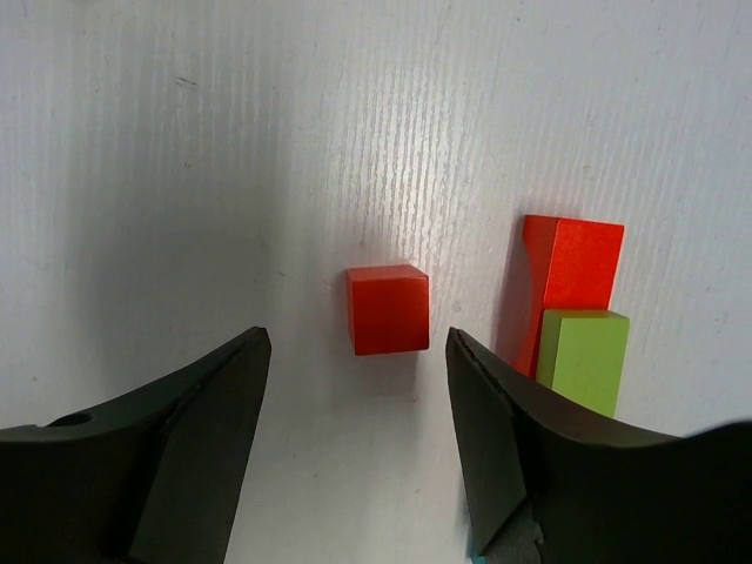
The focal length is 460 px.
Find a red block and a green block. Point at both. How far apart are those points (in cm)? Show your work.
Red block: at (388, 296), depth ≈ 14.7 cm
Green block: at (583, 341), depth ≈ 14.7 cm
Gap in the image plane ≈ 6.4 cm
Depth gap = 14.7 − 14.7 = 0.0 cm
Total distance = √(gap in the image plane² + depth gap²) = √(6.4² + 0.0²) = 6.4 cm
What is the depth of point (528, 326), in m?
0.182
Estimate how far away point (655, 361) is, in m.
0.194
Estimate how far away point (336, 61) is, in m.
0.153
